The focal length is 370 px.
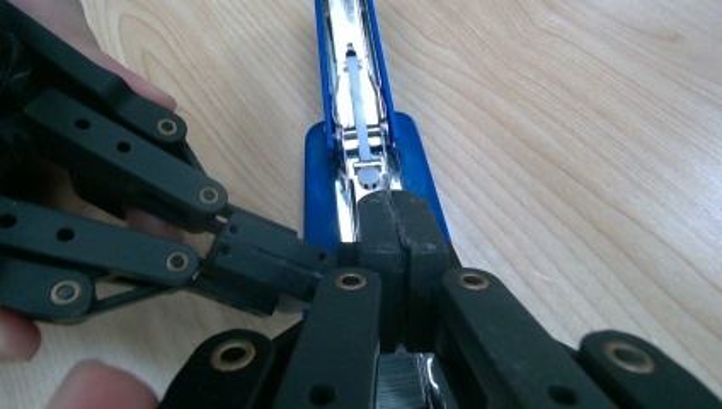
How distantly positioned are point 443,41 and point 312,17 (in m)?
0.075

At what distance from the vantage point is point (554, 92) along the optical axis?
0.568 feet

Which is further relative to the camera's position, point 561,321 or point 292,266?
point 561,321

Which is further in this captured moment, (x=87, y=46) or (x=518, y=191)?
(x=518, y=191)

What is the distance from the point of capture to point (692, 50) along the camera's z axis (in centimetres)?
17.9

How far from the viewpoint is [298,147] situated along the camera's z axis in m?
0.169

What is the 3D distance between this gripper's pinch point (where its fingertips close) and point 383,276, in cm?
2.3

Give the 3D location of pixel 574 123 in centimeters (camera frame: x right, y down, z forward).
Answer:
(9.6, -3.6, 16.5)

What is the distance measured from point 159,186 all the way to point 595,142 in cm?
16.8

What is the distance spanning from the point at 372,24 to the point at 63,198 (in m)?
0.122

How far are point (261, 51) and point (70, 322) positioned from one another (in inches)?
6.51

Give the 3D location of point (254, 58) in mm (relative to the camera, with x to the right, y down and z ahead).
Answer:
(-56, -77, 196)

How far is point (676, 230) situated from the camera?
0.141m

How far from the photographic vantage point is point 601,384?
6.2 cm

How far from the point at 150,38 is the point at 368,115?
0.155 m

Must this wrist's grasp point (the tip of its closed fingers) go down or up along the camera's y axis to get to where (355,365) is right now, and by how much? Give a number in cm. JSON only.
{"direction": "down", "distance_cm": 2.0}

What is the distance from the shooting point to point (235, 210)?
0.300ft

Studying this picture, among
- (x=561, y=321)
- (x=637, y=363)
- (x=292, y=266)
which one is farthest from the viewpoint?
(x=561, y=321)

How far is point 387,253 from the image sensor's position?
0.092 meters

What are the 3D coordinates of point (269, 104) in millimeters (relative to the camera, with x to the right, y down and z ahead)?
(-44, -49, 181)

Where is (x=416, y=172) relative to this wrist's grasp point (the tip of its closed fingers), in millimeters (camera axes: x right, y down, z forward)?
(13, -19, 33)

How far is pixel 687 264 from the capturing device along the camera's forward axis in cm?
13.5

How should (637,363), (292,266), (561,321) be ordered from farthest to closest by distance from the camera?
(561,321) > (292,266) > (637,363)

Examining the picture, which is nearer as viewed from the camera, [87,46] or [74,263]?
[74,263]

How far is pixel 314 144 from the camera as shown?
6.16 inches

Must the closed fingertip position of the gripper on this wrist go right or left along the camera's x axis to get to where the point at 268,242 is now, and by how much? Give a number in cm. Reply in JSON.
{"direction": "left", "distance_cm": 3.0}
